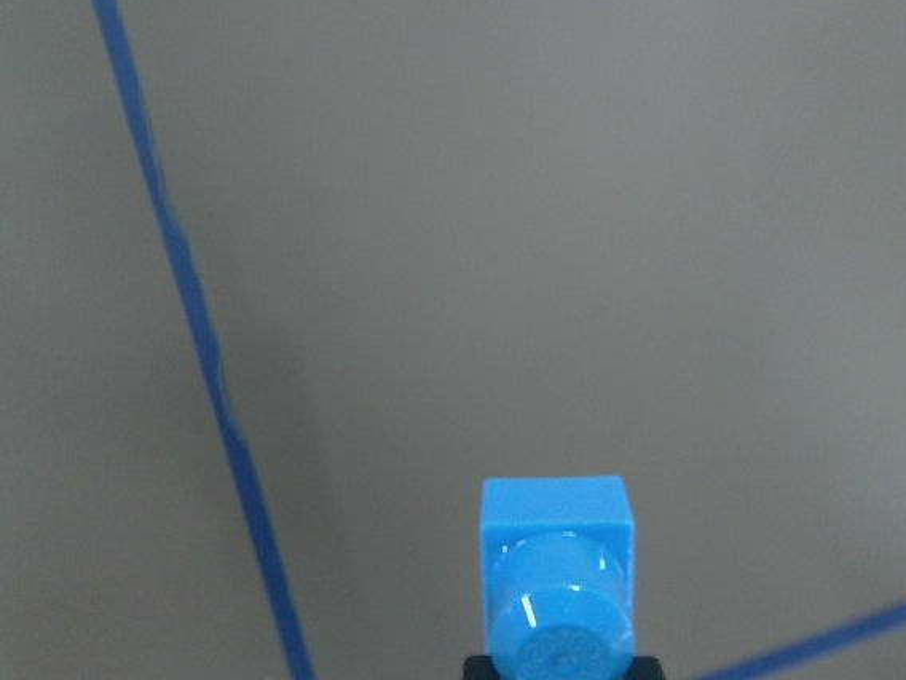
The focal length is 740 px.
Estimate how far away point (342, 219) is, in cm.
33.8
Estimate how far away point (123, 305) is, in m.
0.332
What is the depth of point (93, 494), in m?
0.330
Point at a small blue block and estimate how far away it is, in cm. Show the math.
Position in the image: (559, 535)
Opposite edges: (482, 578), (632, 578)
Span in pixels = 632 - 482 = 150 px
Physical span ~ 3.0 cm
Depth = focal length * physical span / span in pixels = 740 * 3.0 / 150 = 14.8 cm
